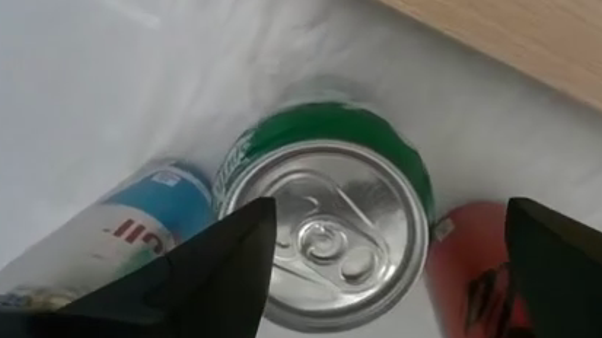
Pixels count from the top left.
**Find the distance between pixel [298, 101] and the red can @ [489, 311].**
I'd say 13.1 cm.

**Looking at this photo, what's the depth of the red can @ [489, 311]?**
Around 16.5 cm.

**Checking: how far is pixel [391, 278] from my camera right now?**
The depth is 12.8 cm.

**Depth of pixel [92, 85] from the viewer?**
Roughly 24.4 cm.

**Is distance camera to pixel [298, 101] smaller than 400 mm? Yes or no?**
yes

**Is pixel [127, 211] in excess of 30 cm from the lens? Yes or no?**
no

